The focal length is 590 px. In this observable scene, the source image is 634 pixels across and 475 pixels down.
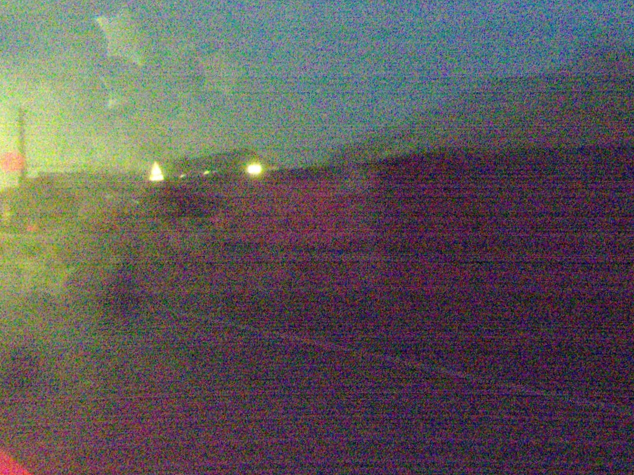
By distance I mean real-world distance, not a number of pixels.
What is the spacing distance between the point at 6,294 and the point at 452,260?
831 centimetres

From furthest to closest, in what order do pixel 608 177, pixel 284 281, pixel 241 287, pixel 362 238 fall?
pixel 241 287, pixel 284 281, pixel 362 238, pixel 608 177

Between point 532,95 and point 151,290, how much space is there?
27837 mm

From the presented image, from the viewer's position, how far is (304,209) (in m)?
10.2

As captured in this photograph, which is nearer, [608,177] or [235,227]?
[608,177]

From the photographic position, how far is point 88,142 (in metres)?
20.4

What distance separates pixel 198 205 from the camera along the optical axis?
1276 centimetres

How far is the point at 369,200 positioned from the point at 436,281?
2159mm

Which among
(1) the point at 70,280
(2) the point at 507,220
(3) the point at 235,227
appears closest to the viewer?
(2) the point at 507,220

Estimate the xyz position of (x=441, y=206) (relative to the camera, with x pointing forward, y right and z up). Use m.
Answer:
(8.00, 1.72, 0.40)

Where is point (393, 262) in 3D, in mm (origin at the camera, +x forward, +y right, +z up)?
(8298, 1088, -336)

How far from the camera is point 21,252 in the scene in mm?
20345

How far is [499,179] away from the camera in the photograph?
7340 mm

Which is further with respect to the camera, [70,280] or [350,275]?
[70,280]

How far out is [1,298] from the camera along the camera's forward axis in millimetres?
11203

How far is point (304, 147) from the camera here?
33.4ft

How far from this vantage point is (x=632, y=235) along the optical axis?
20.0ft

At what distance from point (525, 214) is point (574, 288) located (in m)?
1.73

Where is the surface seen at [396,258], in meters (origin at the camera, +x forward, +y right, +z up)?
(8.60, 1.17, -0.30)

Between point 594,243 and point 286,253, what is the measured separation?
4842 mm

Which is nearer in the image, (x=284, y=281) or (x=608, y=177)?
(x=608, y=177)

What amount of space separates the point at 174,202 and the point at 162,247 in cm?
197

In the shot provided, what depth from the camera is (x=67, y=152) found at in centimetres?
2021
